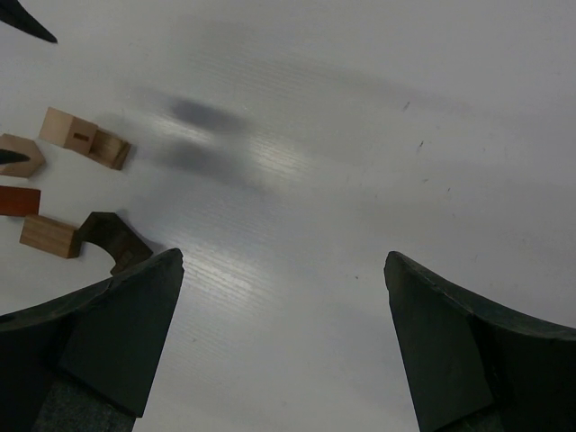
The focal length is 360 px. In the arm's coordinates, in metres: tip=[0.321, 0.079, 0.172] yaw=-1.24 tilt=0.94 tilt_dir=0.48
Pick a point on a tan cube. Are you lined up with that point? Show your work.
Tan cube: pixel (67, 130)
Going straight down, the gripper lands at: (327, 243)
Gap right in the picture ≈ -0.223 m
Gap up in the picture ≈ 0.099 m
Picture right, in the arm's axes = (cos(yaw), sin(yaw)) = (cos(-1.24), sin(-1.24)) = (0.325, -0.946)
Picture up, in the arm's axes = (-sin(yaw), cos(yaw)) = (0.946, 0.325)
Move = gap right * picture right + gap up * picture up = -0.223 * (0.325, -0.946) + 0.099 * (0.946, 0.325) = (0.021, 0.243) m
New position = tip + move = (0.321, 0.079) + (0.021, 0.243) = (0.342, 0.322) m
Length of the move = sqrt(0.021^2 + 0.243^2) = 0.244 m
Lined up (within 0.02 m)? 0.244 >= 0.02, so no
